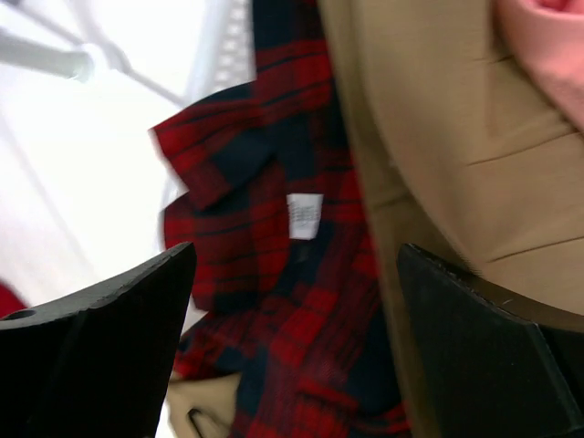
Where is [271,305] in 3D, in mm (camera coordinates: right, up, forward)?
(-16, -54, 232)

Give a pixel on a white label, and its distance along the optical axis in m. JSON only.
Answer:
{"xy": [303, 215], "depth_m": 0.235}

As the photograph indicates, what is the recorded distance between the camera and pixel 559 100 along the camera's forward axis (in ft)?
0.453

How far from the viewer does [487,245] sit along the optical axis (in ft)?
0.475

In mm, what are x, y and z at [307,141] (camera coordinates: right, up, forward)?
(6, 47, 213)

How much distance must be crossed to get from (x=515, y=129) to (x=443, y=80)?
39 millimetres

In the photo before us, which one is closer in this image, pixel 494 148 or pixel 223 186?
pixel 494 148

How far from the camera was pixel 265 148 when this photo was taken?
0.232m

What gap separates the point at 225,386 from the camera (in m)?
0.236

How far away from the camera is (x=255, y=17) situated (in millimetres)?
209

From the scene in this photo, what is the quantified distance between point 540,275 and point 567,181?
4.0 centimetres

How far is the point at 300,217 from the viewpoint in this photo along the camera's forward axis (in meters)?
0.236

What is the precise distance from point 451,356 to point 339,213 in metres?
0.118

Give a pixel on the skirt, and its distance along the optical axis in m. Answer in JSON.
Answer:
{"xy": [292, 310], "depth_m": 0.207}

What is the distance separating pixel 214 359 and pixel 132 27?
0.361m

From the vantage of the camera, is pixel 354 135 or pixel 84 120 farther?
pixel 84 120

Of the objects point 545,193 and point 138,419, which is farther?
point 545,193

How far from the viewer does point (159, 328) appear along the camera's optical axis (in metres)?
0.107

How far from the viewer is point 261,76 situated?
20.6 centimetres
